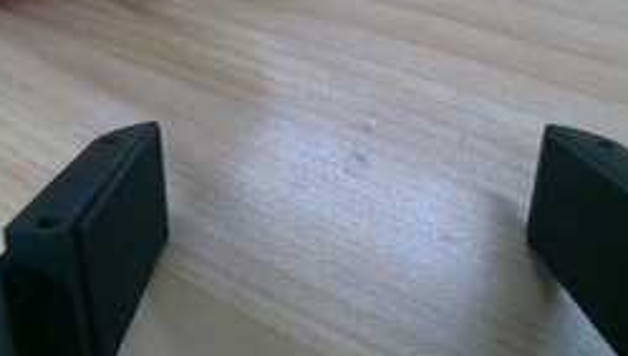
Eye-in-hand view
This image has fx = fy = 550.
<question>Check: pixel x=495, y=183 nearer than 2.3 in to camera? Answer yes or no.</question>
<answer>no</answer>
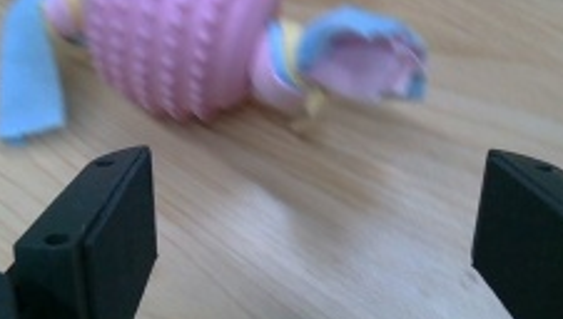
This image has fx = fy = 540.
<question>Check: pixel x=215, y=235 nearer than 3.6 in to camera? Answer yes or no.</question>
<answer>no</answer>
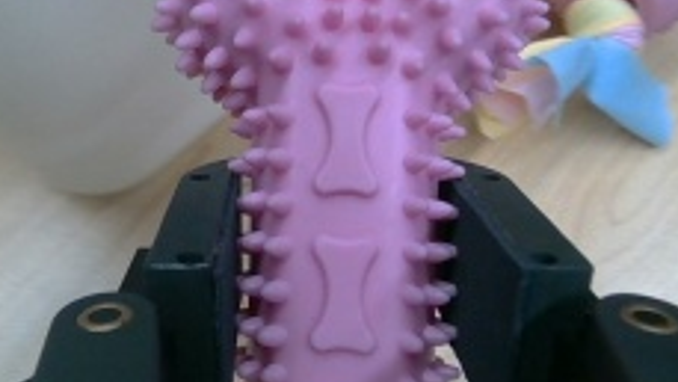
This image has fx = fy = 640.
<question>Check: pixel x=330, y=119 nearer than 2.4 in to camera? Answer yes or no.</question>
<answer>no</answer>
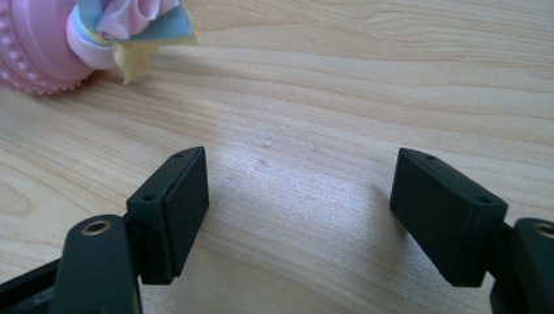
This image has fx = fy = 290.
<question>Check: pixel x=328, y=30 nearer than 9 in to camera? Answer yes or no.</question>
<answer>yes</answer>
